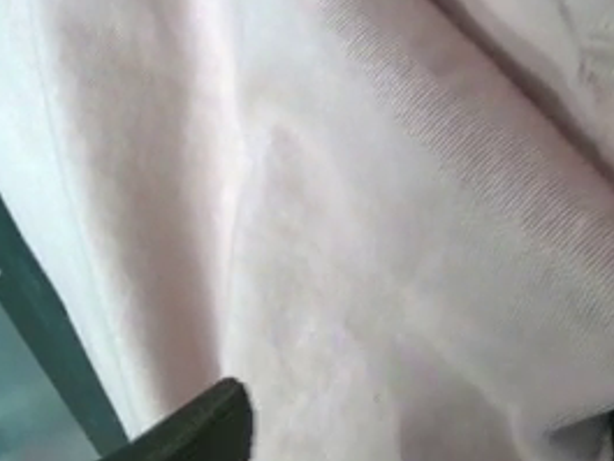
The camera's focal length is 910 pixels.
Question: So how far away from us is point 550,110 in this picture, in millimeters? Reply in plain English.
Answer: The z-distance from the camera to point 550,110 is 132 millimeters.

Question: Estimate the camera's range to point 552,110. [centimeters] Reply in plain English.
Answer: Point 552,110 lies at roughly 13.1 centimeters from the camera.

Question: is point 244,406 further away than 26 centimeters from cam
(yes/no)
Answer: no

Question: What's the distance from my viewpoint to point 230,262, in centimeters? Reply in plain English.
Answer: Relative to the camera, point 230,262 sits at a depth of 19.1 centimeters.

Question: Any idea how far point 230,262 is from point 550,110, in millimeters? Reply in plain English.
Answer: The vector from point 230,262 to point 550,110 has a length of 82 millimeters.

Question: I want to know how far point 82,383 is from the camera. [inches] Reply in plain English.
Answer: The camera is separated from point 82,383 by 19.7 inches.

